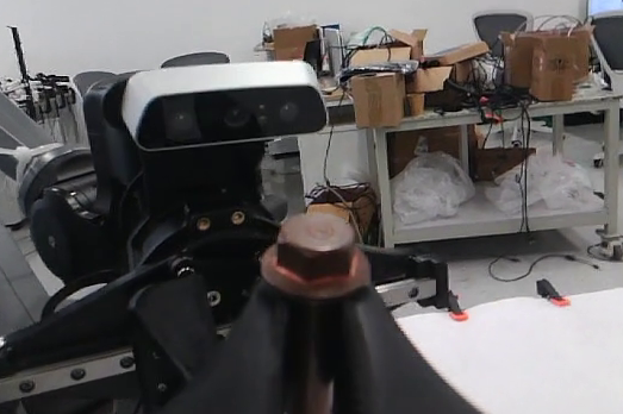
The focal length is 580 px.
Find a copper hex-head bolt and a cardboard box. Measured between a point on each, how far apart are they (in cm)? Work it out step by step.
Copper hex-head bolt: at (316, 262), depth: about 9.7 cm
Cardboard box: at (377, 93), depth: about 207.6 cm
Offset in the image plane: about 34.4 cm
Depth offset = 207.6 - 9.7 = 197.9 cm
Straight-line distance = sqrt(offset in the image plane^2 + depth offset^2) = sqrt(34.4^2 + 197.9^2) = 200.9 cm
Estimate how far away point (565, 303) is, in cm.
70.6
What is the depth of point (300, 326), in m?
0.098
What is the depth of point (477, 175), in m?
2.578
